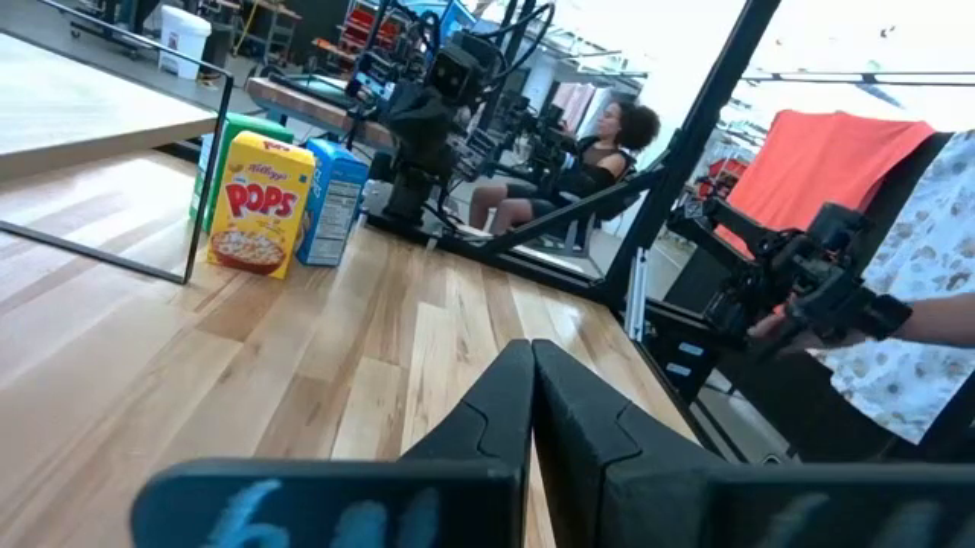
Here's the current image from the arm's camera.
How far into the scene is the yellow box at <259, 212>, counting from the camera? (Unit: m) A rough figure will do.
About 0.45m

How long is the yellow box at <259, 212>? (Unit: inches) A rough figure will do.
About 5in

